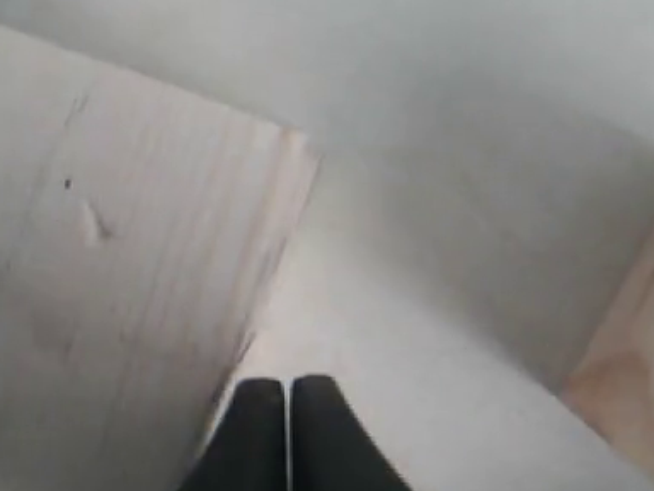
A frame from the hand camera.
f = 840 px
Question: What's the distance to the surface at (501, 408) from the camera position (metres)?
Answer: Roughly 0.195 metres.

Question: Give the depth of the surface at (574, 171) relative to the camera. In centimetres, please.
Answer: Roughly 19.1 centimetres.

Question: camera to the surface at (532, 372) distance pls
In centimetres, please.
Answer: Roughly 19.4 centimetres.

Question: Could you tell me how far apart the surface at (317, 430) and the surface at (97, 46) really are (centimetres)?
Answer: Roughly 12.6 centimetres.

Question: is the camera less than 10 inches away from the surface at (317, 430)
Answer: Yes.

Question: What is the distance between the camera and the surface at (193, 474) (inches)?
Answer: Roughly 3.6 inches.

